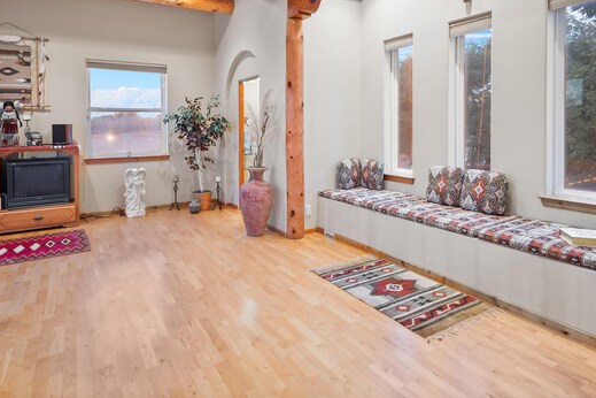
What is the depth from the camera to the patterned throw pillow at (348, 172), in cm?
453.1
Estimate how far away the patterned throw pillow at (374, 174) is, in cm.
446.1
